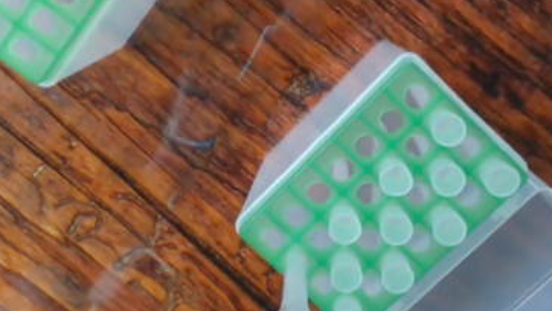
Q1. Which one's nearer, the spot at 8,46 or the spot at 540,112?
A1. the spot at 8,46

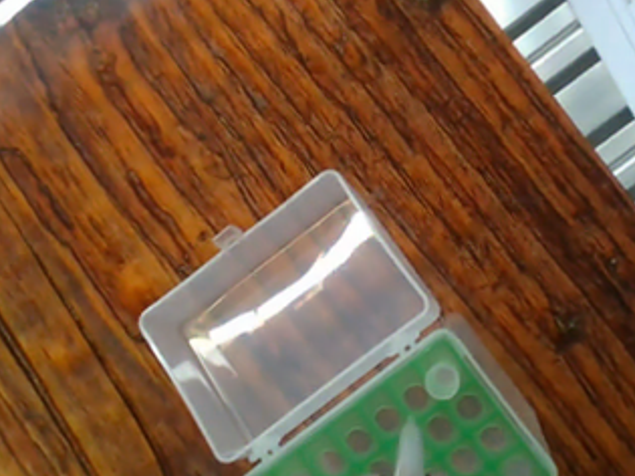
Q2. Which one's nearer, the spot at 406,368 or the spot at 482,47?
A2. the spot at 406,368

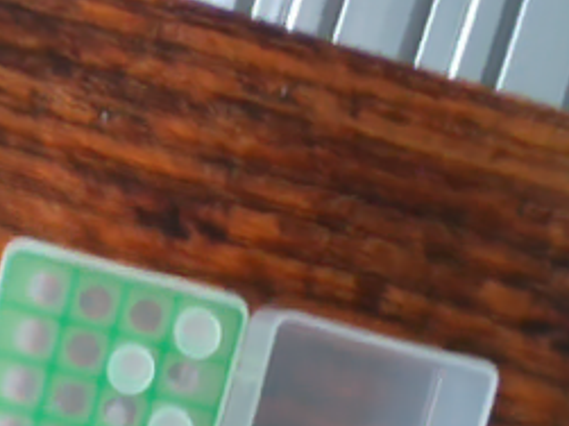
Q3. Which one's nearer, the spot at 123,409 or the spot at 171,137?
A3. the spot at 123,409

